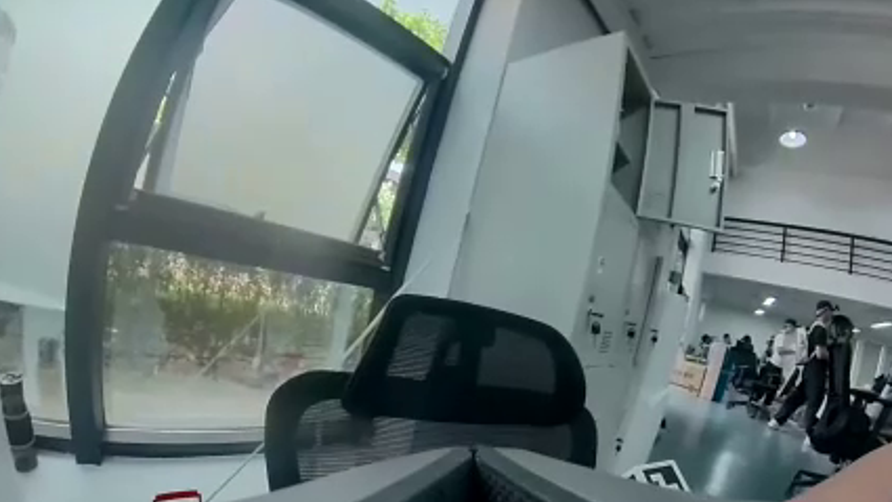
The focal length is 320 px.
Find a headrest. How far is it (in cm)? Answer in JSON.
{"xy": [441, 360], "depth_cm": 44.1}
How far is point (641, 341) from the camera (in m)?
1.173
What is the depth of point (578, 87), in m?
0.785
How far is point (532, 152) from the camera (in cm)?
86.3
